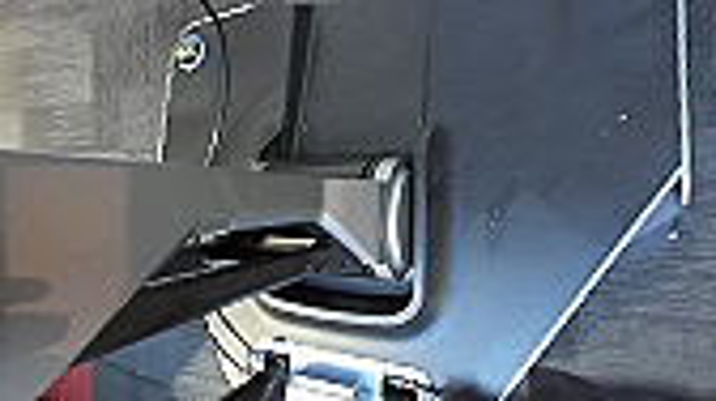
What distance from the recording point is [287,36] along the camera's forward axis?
1.698 ft

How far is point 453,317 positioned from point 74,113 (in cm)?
118.2

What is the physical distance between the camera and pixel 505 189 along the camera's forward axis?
15.27 inches

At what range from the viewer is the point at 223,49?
21.64 inches

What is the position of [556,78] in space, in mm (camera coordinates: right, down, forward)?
(212, -128, 378)

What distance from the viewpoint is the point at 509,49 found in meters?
0.399

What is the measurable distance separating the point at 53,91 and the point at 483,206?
1283 mm

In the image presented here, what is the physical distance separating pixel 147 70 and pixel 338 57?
661 mm

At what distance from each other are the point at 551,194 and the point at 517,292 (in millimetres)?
104

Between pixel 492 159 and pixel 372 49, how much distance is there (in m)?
0.235

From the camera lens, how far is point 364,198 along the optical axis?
0.312 metres

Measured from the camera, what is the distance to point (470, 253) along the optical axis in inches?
15.57

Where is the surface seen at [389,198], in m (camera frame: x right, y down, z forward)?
(0.040, -0.005, 0.355)

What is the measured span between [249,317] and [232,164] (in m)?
0.215

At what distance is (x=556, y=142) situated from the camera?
37.3 centimetres

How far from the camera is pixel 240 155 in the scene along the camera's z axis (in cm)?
53.0

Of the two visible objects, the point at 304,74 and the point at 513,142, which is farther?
the point at 304,74

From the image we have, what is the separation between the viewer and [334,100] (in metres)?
0.522

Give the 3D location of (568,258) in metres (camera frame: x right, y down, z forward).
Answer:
(0.215, 0.052, 0.360)
